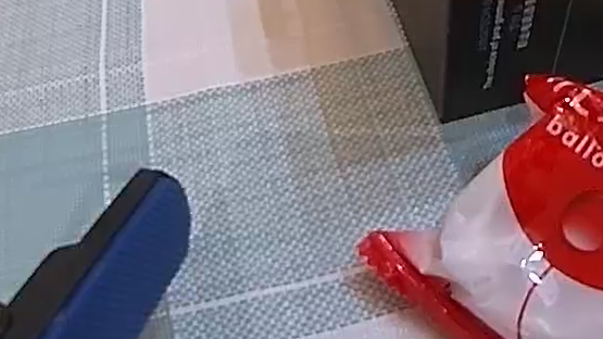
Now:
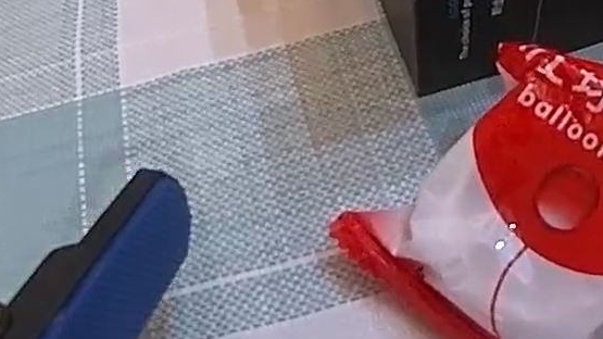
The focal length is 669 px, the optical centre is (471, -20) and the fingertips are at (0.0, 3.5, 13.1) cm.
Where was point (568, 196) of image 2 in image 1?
[592, 219]
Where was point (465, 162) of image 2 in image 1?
[494, 186]
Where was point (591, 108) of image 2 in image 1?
out of view
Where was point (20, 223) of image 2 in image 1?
[40, 232]
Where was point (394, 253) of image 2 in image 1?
[423, 271]
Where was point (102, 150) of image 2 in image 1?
[127, 164]
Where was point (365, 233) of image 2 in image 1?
[394, 251]
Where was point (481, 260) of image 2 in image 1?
[509, 278]
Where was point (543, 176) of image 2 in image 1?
[569, 201]
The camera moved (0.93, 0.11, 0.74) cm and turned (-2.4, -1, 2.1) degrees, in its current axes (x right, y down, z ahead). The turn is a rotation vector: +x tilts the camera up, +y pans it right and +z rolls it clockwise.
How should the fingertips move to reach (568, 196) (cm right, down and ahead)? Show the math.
Same point in image 1: (592, 219)
Lens distortion: too large to triangulate
Estimated depth ≈ 11.6 cm
Right of the camera ≈ 1.8 cm
Down from the camera ≈ 3.9 cm
Offset = (right, down, depth) − fingertips = (1.8, 3.9, 11.6) − (0.0, 3.5, 13.1) = (1.8, 0.4, -1.5) cm
Between the fingers? yes
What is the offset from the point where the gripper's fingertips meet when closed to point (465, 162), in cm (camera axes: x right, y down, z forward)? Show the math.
Same point in image 1: (494, 186)
Lens distortion: small
Without the rotation = (494, 186) rotated by (2.4, 1, -2.1) degrees = (512, 155)
Disparity in x = 512 − 465 = 47 px
Pixels from centre = 512 − 471 = 41 px
Depth = (focal length × move right − pixels from centre × move ahead) ÷ disparity = (669 × 0.93 − 41 × 0.74) ÷ 47 = (622.17 − 30.34) ÷ 47 = 591.83 ÷ 47 = 12.6 cm
Right of the camera = (x − centre x) × depth ÷ focal length = (465 − 471) × 12.6 ÷ 669 = -0.1 cm
Down from the camera = (y − centre y) × depth ÷ focal length = (162 − (-20)) × 12.6 ÷ 669 = 3.4 cm
Offset = (right, down, depth) − fingertips = (-0.1, 3.4, 12.6) − (0.0, 3.5, 13.1) = (-0.1, -0.1, -0.5) cm
Between the fingers? yes
